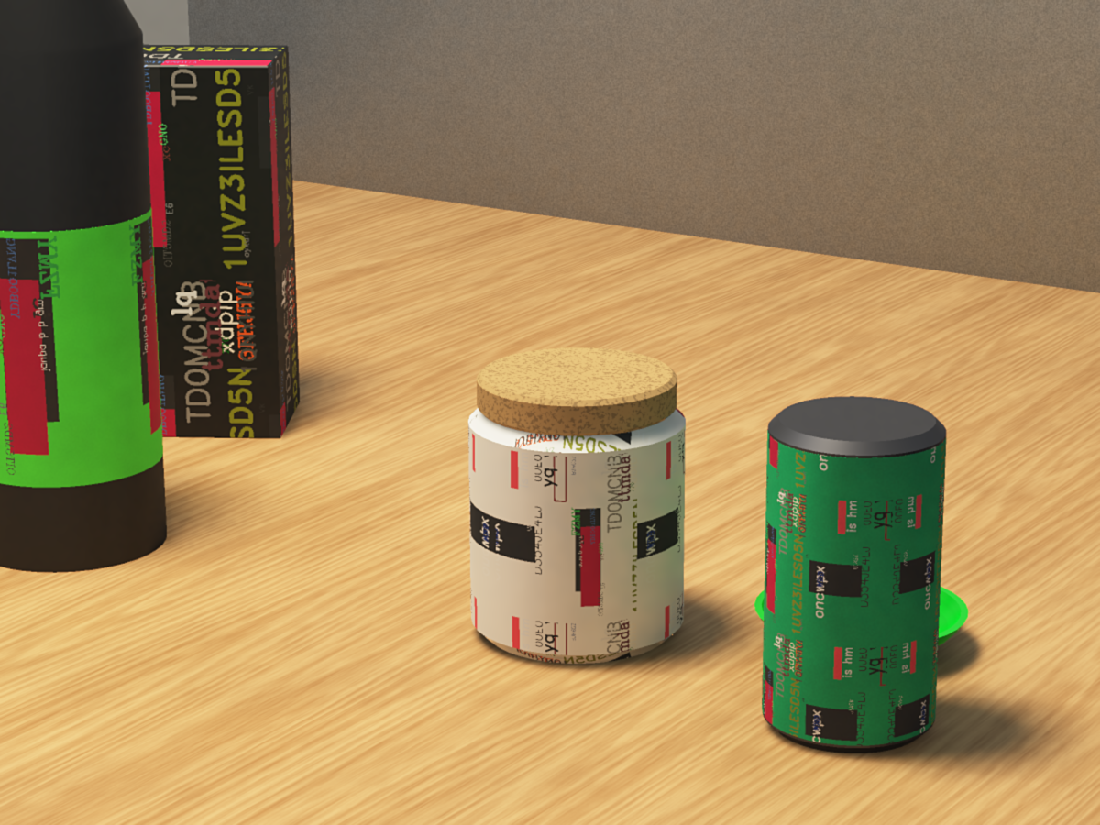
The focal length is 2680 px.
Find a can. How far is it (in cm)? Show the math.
Location: (852, 573)
Edges: (845, 753), (858, 396)
Span in pixels = sqrt((858 - 845)^2 + (753 - 396)^2) = 357 px
Real span: about 13.3 cm
Distance = focal length * real span / span in pixels = 2680 * 13.3 / 357 = 99.8 cm
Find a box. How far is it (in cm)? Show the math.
Location: (223, 238)
Edges: (215, 45), (228, 437)
Span in pixels = sqrt((228 - 215)^2 + (437 - 45)^2) = 392 px
Real span: about 20.1 cm
Distance = focal length * real span / span in pixels = 2680 * 20.1 / 392 = 137.4 cm
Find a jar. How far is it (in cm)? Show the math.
Location: (577, 504)
Edges: (577, 347), (577, 663)
Span in pixels = 663 - 347 = 316 px
Real span: about 13.4 cm
Distance = focal length * real span / span in pixels = 2680 * 13.4 / 316 = 113.6 cm
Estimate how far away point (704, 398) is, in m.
1.450
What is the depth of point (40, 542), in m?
1.188
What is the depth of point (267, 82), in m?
1.328
